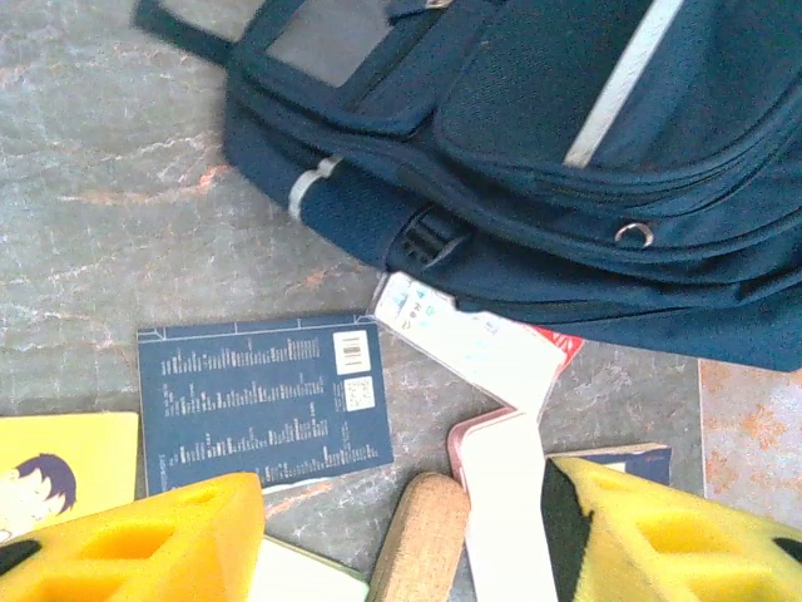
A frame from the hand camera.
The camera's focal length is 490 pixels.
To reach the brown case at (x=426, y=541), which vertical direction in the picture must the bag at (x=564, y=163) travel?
down
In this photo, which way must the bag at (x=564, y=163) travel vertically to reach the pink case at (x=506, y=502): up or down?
down
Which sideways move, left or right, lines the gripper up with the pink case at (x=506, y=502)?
right
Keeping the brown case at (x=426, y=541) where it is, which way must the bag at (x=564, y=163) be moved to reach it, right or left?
left
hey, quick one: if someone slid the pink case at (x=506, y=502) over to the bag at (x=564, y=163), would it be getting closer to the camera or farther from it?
closer
